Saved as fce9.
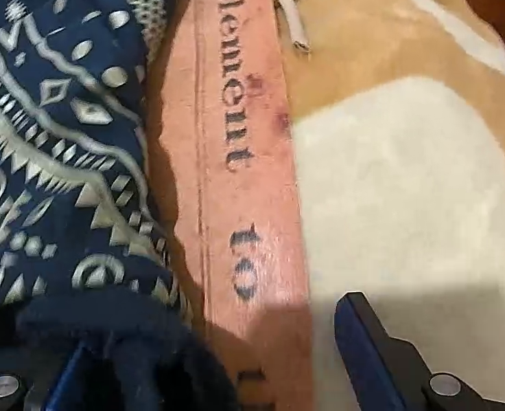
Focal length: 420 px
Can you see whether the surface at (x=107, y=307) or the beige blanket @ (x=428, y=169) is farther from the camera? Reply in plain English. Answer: The beige blanket @ (x=428, y=169) is more distant.
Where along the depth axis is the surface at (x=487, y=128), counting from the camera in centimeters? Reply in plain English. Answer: It's roughly 14.5 cm from the lens.
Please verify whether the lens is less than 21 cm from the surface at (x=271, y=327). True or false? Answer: true
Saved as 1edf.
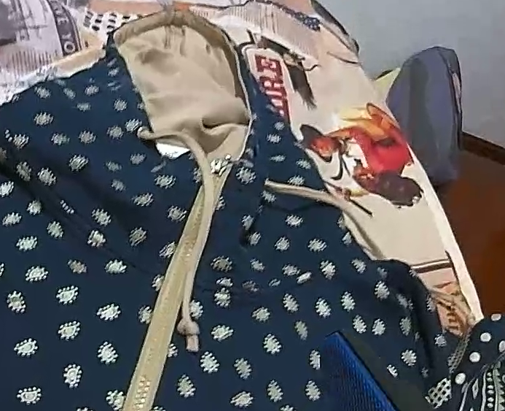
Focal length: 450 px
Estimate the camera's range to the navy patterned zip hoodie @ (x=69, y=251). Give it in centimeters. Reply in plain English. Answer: 25.1 cm, roughly.
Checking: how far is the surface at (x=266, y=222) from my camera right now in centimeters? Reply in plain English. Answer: Approximately 33.2 cm.
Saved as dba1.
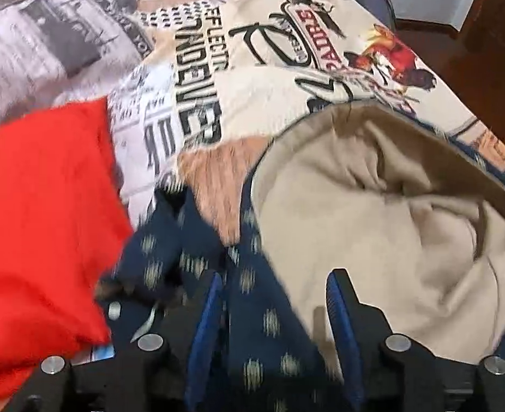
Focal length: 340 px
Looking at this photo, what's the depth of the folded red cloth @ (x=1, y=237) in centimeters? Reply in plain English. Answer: It's 21.5 cm away.
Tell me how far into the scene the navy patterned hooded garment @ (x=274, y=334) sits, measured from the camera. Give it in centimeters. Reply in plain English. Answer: 13.9 cm from the camera.
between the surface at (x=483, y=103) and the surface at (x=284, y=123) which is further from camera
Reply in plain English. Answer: the surface at (x=483, y=103)
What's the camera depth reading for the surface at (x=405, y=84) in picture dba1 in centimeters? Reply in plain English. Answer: The surface at (x=405, y=84) in picture dba1 sits about 44.4 cm away.
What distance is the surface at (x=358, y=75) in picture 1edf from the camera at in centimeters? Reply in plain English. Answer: Somewhere near 61.4 cm.
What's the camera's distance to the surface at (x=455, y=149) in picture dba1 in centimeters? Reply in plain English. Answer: 18.8 cm, roughly.
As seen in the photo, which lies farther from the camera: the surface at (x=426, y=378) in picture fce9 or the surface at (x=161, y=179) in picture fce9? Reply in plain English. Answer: The more distant is the surface at (x=161, y=179) in picture fce9.
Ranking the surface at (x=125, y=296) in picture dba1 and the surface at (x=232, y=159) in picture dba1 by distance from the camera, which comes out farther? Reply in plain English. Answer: The surface at (x=232, y=159) in picture dba1, I'd say.
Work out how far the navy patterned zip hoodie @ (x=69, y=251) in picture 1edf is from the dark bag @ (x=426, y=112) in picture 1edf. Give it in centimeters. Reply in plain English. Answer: Just about 135.9 cm.
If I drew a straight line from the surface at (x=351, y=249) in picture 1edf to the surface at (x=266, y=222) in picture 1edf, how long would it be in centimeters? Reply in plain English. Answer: That's roughly 6.7 cm.
